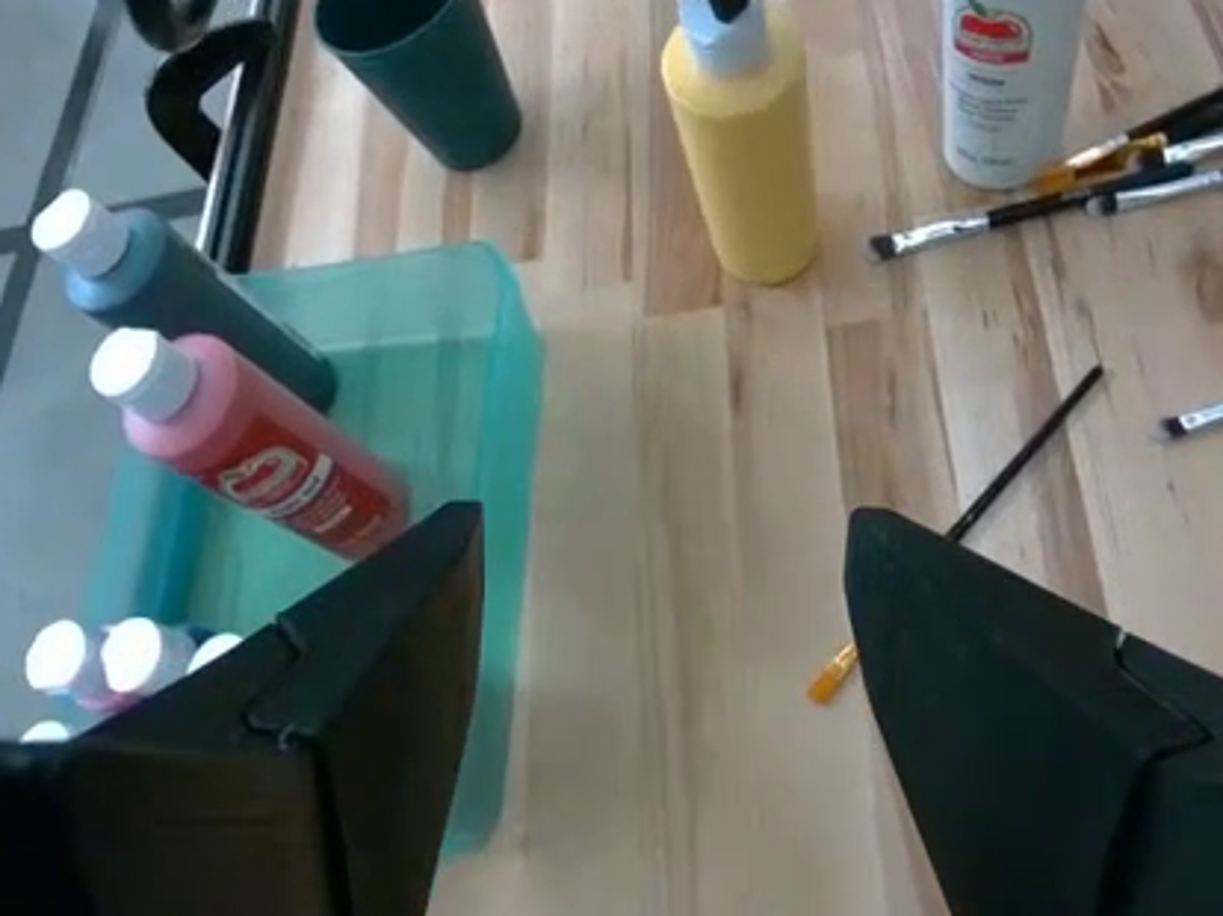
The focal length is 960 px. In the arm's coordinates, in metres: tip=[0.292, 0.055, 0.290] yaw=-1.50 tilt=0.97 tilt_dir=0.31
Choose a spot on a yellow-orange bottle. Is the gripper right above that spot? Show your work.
Yellow-orange bottle: pixel (734, 63)
Spot straight below the gripper: (887, 872)
Gap right in the picture ≈ 0.003 m
Gap up in the picture ≈ 0.233 m
Picture right, in the arm's axes = (cos(yaw), sin(yaw)) = (cos(-1.50), sin(-1.50)) = (0.071, -0.997)
Picture up, in the arm's axes = (-sin(yaw), cos(yaw)) = (0.997, 0.071)
Move = gap right × picture right + gap up × picture up = 0.003 × (0.071, -0.997) + 0.233 × (0.997, 0.071) = (0.233, 0.014) m
New position = tip + move = (0.292, 0.055) + (0.233, 0.014) = (0.525, 0.069) m
Distance to move = √(0.233² + 0.014²) = 0.233 m
Lined up (within 0.02 m)? 0.233 ≥ 0.02, so no
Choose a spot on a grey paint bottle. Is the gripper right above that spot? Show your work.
Grey paint bottle: pixel (143, 279)
Spot straight below the gripper: (887, 872)
Gap right in the picture ≈ -0.237 m
Gap up in the picture ≈ 0.205 m
Picture right, in the arm's axes = (cos(yaw), sin(yaw)) = (cos(-1.50), sin(-1.50)) = (0.071, -0.997)
Picture up, in the arm's axes = (-sin(yaw), cos(yaw)) = (0.997, 0.071)
Move = gap right × picture right + gap up × picture up = -0.237 × (0.071, -0.997) + 0.205 × (0.997, 0.071) = (0.188, 0.251) m
New position = tip + move = (0.292, 0.055) + (0.188, 0.251) = (0.480, 0.306) m
Distance to move = √(0.188² + 0.251²) = 0.314 m
Lined up (within 0.02 m)? 0.314 ≥ 0.02, so no
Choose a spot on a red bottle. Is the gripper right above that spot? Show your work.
Red bottle: pixel (220, 424)
Spot straight below the gripper: (887, 872)
Gap right in the picture ≈ -0.191 m
Gap up in the picture ≈ 0.134 m
Picture right, in the arm's axes = (cos(yaw), sin(yaw)) = (cos(-1.50), sin(-1.50)) = (0.071, -0.997)
Picture up, in the arm's axes = (-sin(yaw), cos(yaw)) = (0.997, 0.071)
Move = gap right × picture right + gap up × picture up = -0.191 × (0.071, -0.997) + 0.134 × (0.997, 0.071) = (0.120, 0.200) m
New position = tip + move = (0.292, 0.055) + (0.120, 0.200) = (0.412, 0.255) m
Distance to move = √(0.120² + 0.200²) = 0.233 m
Lined up (within 0.02 m)? 0.233 ≥ 0.02, so no
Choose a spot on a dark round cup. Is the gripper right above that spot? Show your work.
Dark round cup: pixel (456, 84)
Spot straight below the gripper: (887, 872)
Gap right in the picture ≈ -0.137 m
Gap up in the picture ≈ 0.346 m
Picture right, in the arm's axes = (cos(yaw), sin(yaw)) = (cos(-1.50), sin(-1.50)) = (0.071, -0.997)
Picture up, in the arm's axes = (-sin(yaw), cos(yaw)) = (0.997, 0.071)
Move = gap right × picture right + gap up × picture up = -0.137 × (0.071, -0.997) + 0.346 × (0.997, 0.071) = (0.335, 0.161) m
New position = tip + move = (0.292, 0.055) + (0.335, 0.161) = (0.627, 0.216) m
Distance to move = √(0.335² + 0.161²) = 0.372 m
Lined up (within 0.02 m)? 0.372 ≥ 0.02, so no
